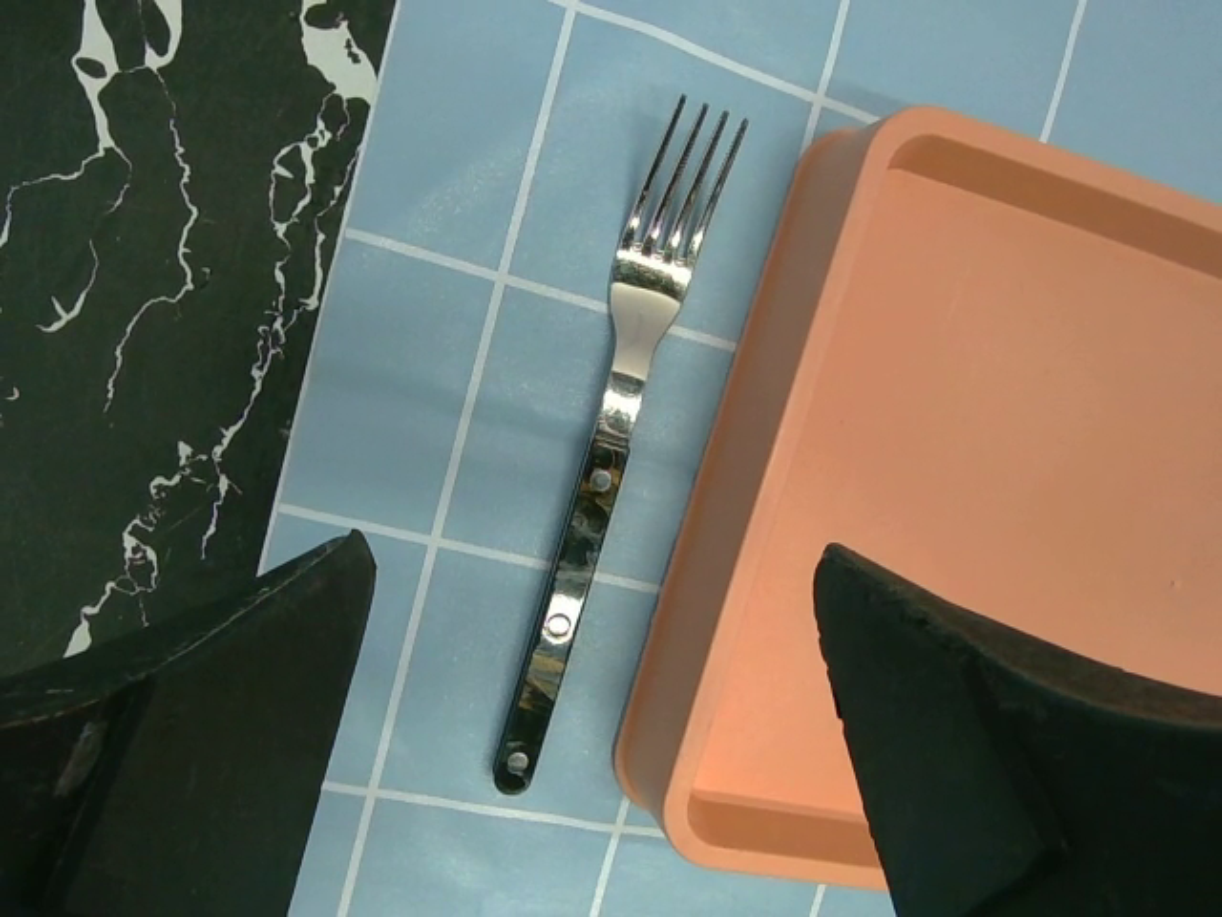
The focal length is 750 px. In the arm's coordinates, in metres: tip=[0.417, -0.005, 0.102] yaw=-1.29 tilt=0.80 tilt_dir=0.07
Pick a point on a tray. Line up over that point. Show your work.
Tray: pixel (974, 392)
Going straight down, the gripper lands at: (536, 500)
Error right in the picture ≈ 0.140 m
Error up in the picture ≈ 0.034 m
Picture right, in the arm's axes = (cos(yaw), sin(yaw)) = (cos(-1.29), sin(-1.29)) = (0.277, -0.961)
Picture up, in the arm's axes = (-sin(yaw), cos(yaw)) = (0.961, 0.277)
Move = error right * picture right + error up * picture up = 0.140 * (0.277, -0.961) + 0.034 * (0.961, 0.277) = (0.071, -0.125) m
Goal = tip + move = (0.417, -0.005) + (0.071, -0.125) = (0.488, -0.130) m
Distance to move = sqrt(0.071^2 + (-0.125)^2) = 0.144 m
Lined up already (within 0.02 m)? 0.144 >= 0.02, so no
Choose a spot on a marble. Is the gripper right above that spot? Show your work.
Marble: pixel (184, 134)
Going straight down, the gripper lands at: (536, 500)
Error right in the picture ≈ -0.096 m
Error up in the picture ≈ 0.104 m
Picture right, in the arm's axes = (cos(yaw), sin(yaw)) = (cos(-1.29), sin(-1.29)) = (0.277, -0.961)
Picture up, in the arm's axes = (-sin(yaw), cos(yaw)) = (0.961, 0.277)
Move = error right * picture right + error up * picture up = -0.096 * (0.277, -0.961) + 0.104 * (0.961, 0.277) = (0.073, 0.121) m
Goal = tip + move = (0.417, -0.005) + (0.073, 0.121) = (0.490, 0.116) m
Distance to move = sqrt(0.073^2 + 0.121^2) = 0.141 m
Lined up (within 0.02 m)? 0.141 >= 0.02, so no
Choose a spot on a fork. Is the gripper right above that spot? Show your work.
Fork: pixel (655, 258)
Going straight down, the gripper lands at: (536, 500)
Error right in the picture ≈ 0.036 m
Error up in the picture ≈ 0.074 m
Picture right, in the arm's axes = (cos(yaw), sin(yaw)) = (cos(-1.29), sin(-1.29)) = (0.277, -0.961)
Picture up, in the arm's axes = (-sin(yaw), cos(yaw)) = (0.961, 0.277)
Move = error right * picture right + error up * picture up = 0.036 * (0.277, -0.961) + 0.074 * (0.961, 0.277) = (0.081, -0.014) m
Goal = tip + move = (0.417, -0.005) + (0.081, -0.014) = (0.498, -0.019) m
Distance to move = sqrt(0.081^2 + (-0.014)^2) = 0.082 m
Lined up (within 0.02 m)? 0.082 >= 0.02, so no
